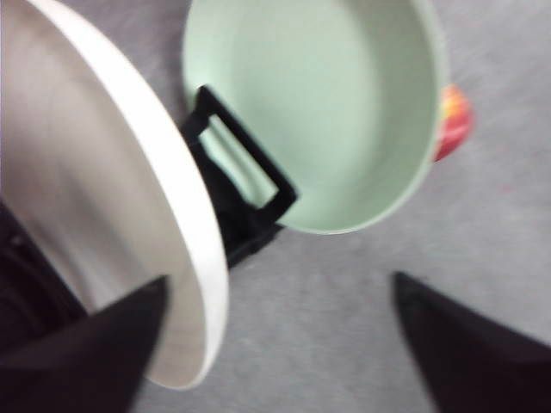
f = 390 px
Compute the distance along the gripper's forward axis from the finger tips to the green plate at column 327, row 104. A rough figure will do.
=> 17 cm
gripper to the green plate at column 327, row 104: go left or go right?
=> right
